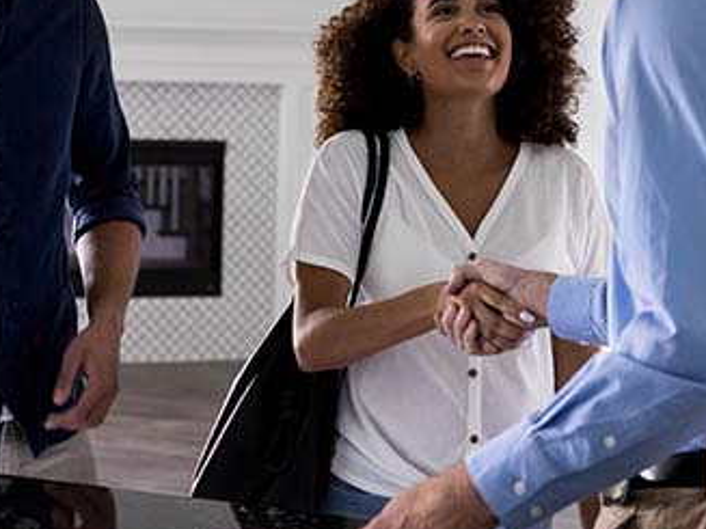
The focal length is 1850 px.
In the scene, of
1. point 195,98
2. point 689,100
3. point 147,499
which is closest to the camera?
point 689,100

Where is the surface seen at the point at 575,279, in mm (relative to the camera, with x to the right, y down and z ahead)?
(238, 16, 2009)

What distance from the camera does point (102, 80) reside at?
2655mm

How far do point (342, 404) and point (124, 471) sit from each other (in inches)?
138

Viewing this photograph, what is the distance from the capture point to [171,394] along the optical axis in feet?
24.2

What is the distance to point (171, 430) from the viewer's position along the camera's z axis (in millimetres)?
6633

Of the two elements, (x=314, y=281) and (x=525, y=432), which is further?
(x=314, y=281)

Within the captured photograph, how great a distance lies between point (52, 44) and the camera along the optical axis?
8.27 ft

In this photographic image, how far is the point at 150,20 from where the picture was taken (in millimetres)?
7872

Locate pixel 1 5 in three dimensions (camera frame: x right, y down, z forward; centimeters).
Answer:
(-48, -35, 249)

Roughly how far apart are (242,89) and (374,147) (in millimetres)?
5687

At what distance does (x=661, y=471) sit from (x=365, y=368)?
83 centimetres

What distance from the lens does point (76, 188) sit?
277cm

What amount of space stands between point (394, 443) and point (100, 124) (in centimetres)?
64

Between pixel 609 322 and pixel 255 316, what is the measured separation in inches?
268

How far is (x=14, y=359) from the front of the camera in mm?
2420

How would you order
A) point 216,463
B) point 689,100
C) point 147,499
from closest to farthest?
point 689,100, point 147,499, point 216,463

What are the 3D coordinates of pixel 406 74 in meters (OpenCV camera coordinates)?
(0.08, -0.27, 2.64)

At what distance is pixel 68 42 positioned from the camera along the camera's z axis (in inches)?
100

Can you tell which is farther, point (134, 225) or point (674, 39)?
point (134, 225)

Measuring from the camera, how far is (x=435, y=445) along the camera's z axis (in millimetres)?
2441

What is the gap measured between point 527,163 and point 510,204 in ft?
0.28

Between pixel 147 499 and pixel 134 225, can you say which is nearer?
pixel 147 499
